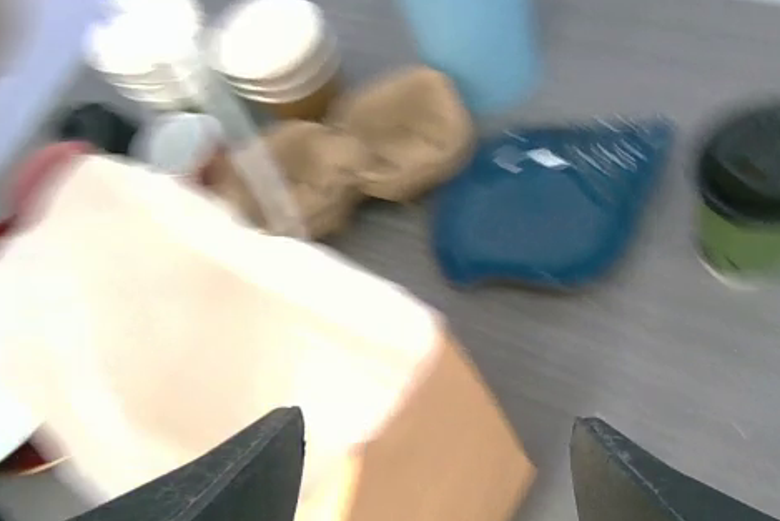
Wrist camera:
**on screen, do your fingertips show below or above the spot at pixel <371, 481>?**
above

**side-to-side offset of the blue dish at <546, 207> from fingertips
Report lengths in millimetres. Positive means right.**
81

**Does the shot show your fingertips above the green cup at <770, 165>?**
no

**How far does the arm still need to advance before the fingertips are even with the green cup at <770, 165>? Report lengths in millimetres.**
240

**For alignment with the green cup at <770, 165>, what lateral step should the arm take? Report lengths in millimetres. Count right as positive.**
189

